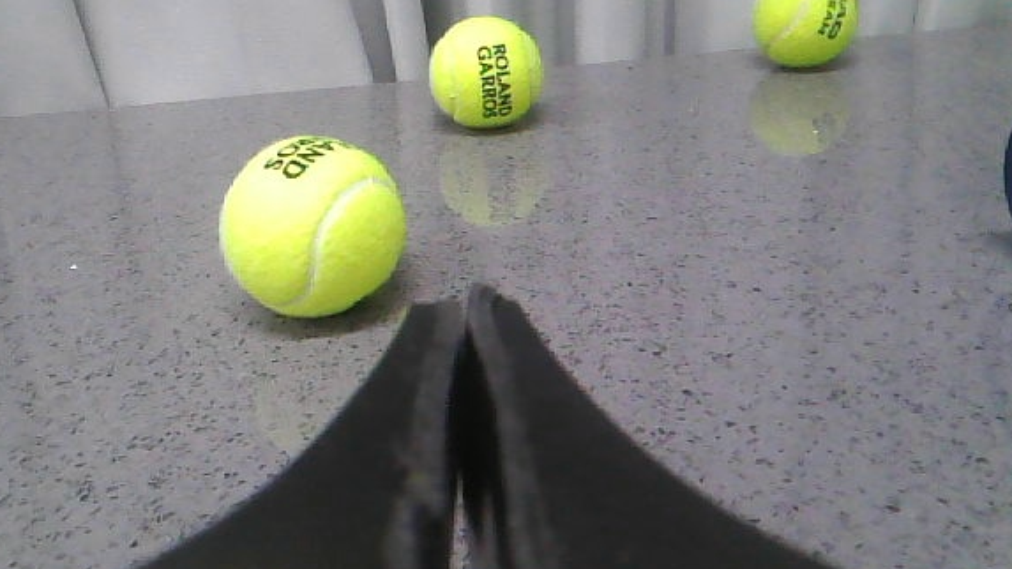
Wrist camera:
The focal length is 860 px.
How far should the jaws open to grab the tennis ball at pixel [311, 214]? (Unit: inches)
2.7in
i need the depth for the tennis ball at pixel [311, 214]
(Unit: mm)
302mm
